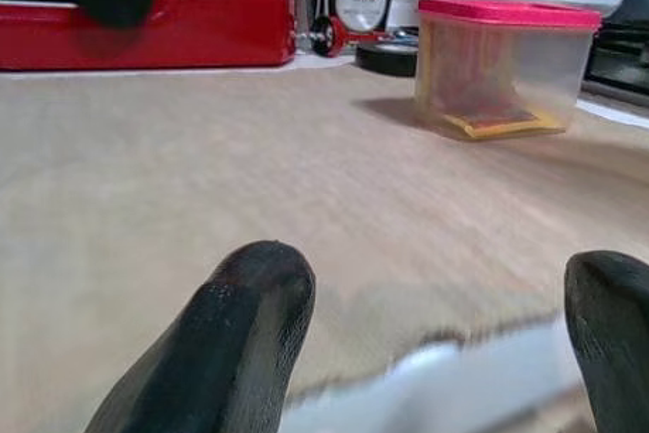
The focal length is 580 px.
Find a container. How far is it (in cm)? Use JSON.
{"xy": [502, 61], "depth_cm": 29.8}
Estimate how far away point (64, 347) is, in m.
0.12
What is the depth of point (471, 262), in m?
0.17
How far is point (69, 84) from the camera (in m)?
0.34
